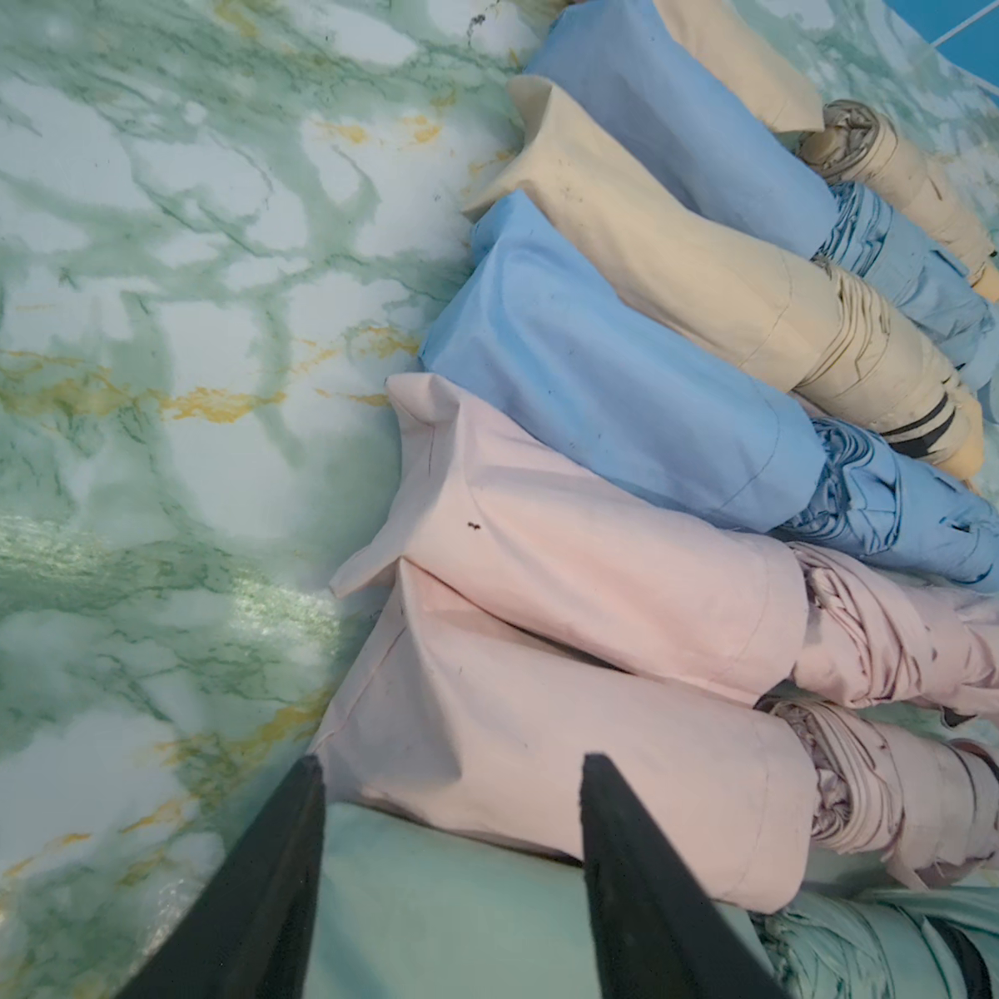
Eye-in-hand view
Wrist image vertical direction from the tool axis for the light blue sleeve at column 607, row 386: Up.
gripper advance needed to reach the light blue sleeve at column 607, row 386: 133 mm.
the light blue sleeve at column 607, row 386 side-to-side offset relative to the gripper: 61 mm to the right.
